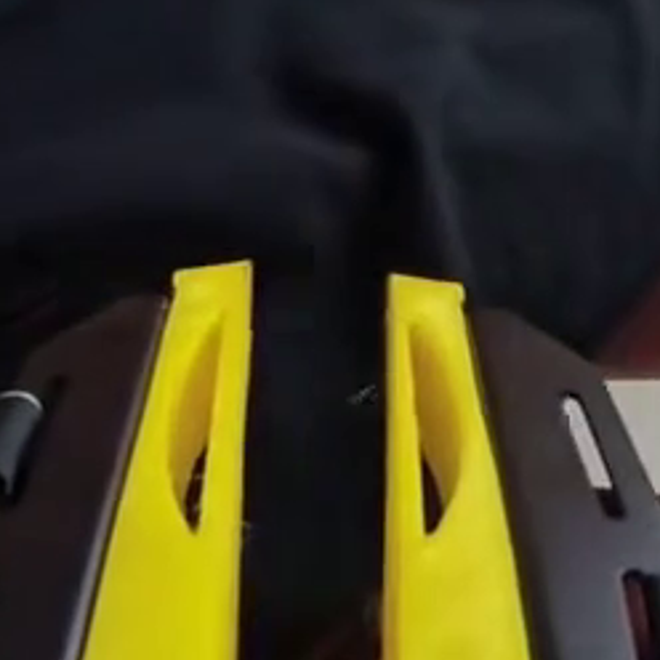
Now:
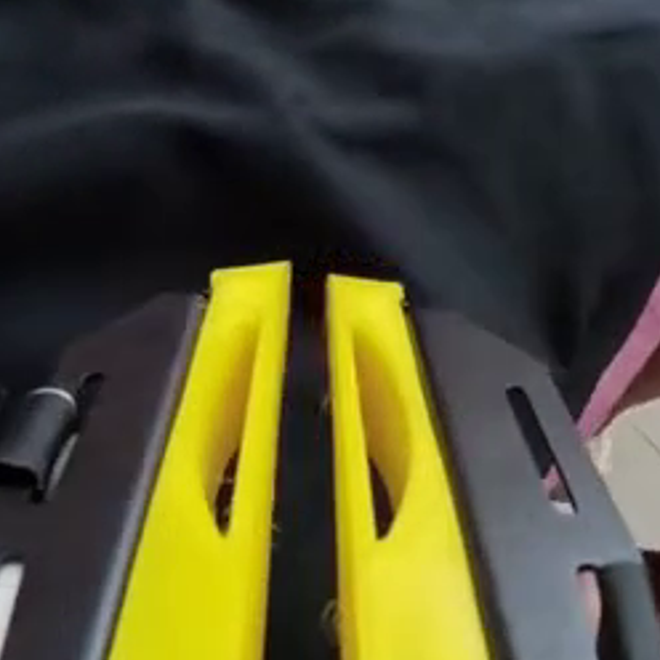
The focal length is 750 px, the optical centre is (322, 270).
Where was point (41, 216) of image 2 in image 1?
[216, 53]
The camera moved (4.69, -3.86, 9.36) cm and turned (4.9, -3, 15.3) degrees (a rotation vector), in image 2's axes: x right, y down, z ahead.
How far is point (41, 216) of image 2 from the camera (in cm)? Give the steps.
Match in image 1: (216, 53)
Lens distortion: too large to triangulate
Estimated depth ~ 25.3 cm
